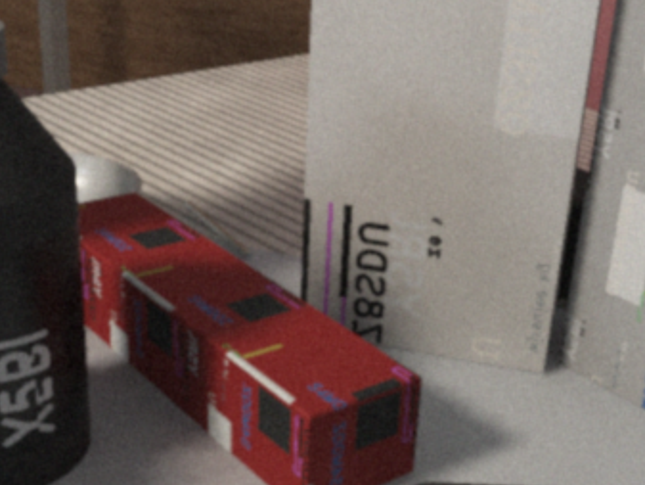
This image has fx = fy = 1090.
Camera distance of the box at 247,357?
348 millimeters
I'd like the distance from the camera to the point at 309,462.
323 millimeters
Depth of the point at 180,254 from the viewer?
419 millimeters
Give the 3D distance separating the point at 557,265 and the point at 180,254.
142 millimeters
